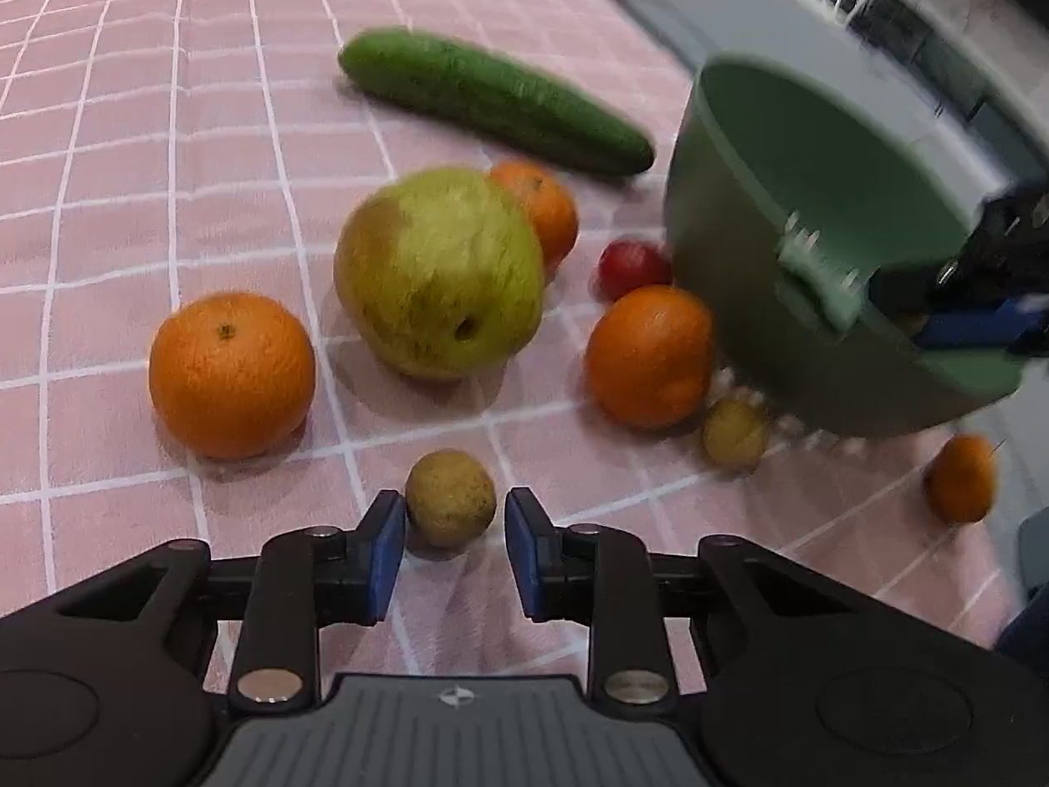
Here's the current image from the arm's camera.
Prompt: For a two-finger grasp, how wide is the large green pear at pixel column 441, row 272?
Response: about 6.2 centimeters

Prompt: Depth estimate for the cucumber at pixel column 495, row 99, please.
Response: about 28.1 centimeters

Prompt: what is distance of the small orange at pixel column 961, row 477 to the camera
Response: about 22.6 centimeters

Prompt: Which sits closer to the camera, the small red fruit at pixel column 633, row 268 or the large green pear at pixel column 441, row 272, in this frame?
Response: the large green pear

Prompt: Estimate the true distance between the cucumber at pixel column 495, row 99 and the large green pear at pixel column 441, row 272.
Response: about 15.0 centimeters

